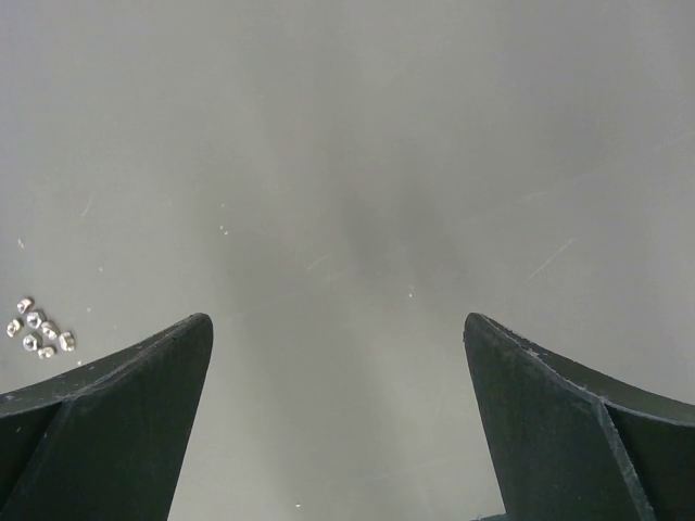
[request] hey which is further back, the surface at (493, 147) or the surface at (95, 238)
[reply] the surface at (95, 238)
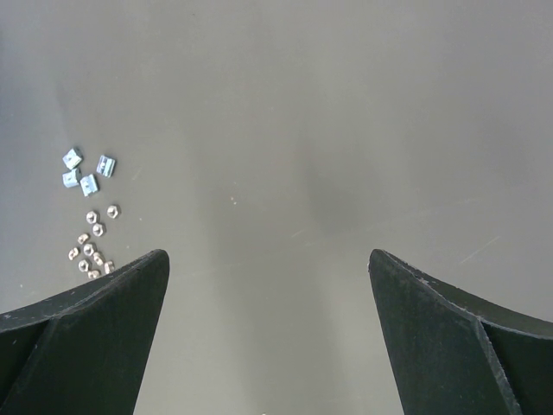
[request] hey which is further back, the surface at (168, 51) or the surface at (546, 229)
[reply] the surface at (168, 51)
